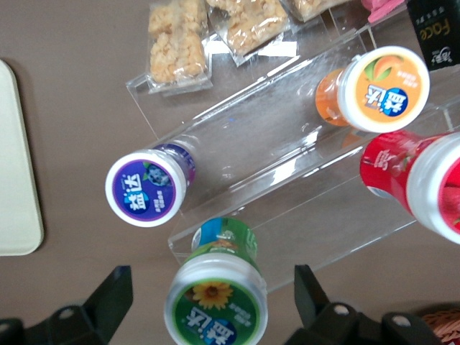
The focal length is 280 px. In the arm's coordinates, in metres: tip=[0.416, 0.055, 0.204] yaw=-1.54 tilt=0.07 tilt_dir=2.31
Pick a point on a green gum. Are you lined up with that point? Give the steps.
Green gum: pixel (218, 298)
Going straight down, the gripper lands at: (215, 268)
Offset right in the picture ~ 0.003 m
Offset up in the picture ~ -0.008 m
Picture right, in the arm's axes = (cos(yaw), sin(yaw)) = (cos(-1.54), sin(-1.54)) = (0.031, -1.000)
Picture up, in the arm's axes = (-sin(yaw), cos(yaw)) = (1.000, 0.031)
Move = offset right * picture right + offset up * picture up = 0.003 * (0.031, -1.000) + (-0.008) * (1.000, 0.031) = (-0.008, -0.003) m
Goal = tip + move = (0.416, 0.055) + (-0.008, -0.003) = (0.408, 0.052) m
Distance to move = sqrt((-0.008)**2 + (-0.003)**2) = 0.009 m
Lined up (within 0.02 m)? 0.009 < 0.02, so yes
